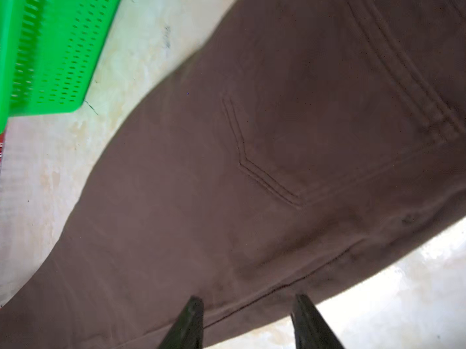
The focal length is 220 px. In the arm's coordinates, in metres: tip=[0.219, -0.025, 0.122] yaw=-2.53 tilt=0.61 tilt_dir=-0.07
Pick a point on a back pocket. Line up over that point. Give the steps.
Back pocket: at (332, 107)
Spot straight below the gripper: (305, 243)
Gap right in the image ≈ 0.020 m
Gap up in the image ≈ 0.100 m
Image right, in the arm's axes = (cos(yaw), sin(yaw)) = (cos(-2.53), sin(-2.53)) = (-0.819, -0.574)
Image up, in the arm's axes = (-sin(yaw), cos(yaw)) = (0.574, -0.819)
Move = gap right · image right + gap up · image up = 0.020 · (-0.819, -0.574) + 0.100 · (0.574, -0.819) = (0.041, -0.093) m
Target = tip + move = (0.219, -0.025) + (0.041, -0.093) = (0.260, -0.118) m
Length of the move = √(0.041² + (-0.093)²) = 0.102 m
Lined up already (within 0.02 m)? 0.102 ≥ 0.02, so no
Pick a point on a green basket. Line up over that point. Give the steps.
Green basket: at (19, 47)
Spot straight below the gripper: (305, 243)
Gap right in the image ≈ -0.255 m
Gap up in the image ≈ 0.166 m
Image right, in the arm's axes = (cos(yaw), sin(yaw)) = (cos(-2.53), sin(-2.53)) = (-0.819, -0.574)
Image up, in the arm's axes = (-sin(yaw), cos(yaw)) = (0.574, -0.819)
Move = gap right · image right + gap up · image up = -0.255 · (-0.819, -0.574) + 0.166 · (0.574, -0.819) = (0.304, 0.010) m
Target = tip + move = (0.219, -0.025) + (0.304, 0.010) = (0.523, -0.015) m
Length of the move = √(0.304² + 0.010²) = 0.304 m
Lined up already (within 0.02 m)? 0.304 ≥ 0.02, so no
